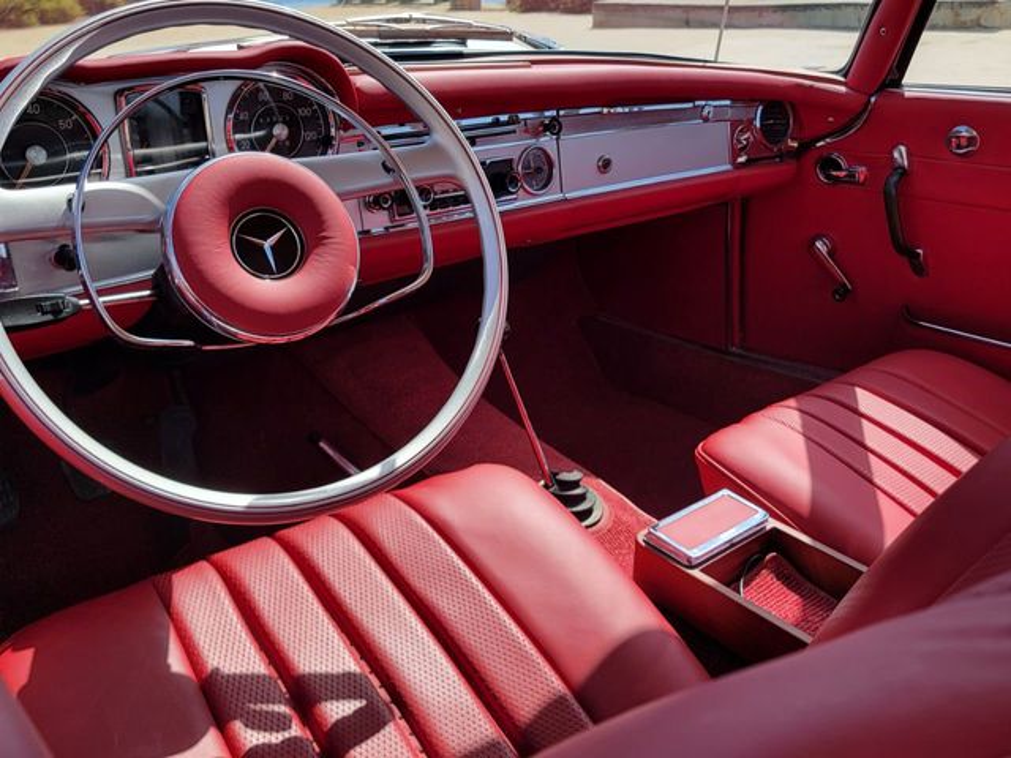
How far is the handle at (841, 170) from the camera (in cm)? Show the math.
Edge pixels: (816, 168), (866, 169)
Real span: about 8.7 cm
Span in the image = sqrt((866 - 816)^2 + (169 - 168)^2) = 50 px
Focal length: about 700 px
Depth = focal length * real span / span in the image = 700 * 8.7 / 50 = 121.8 cm
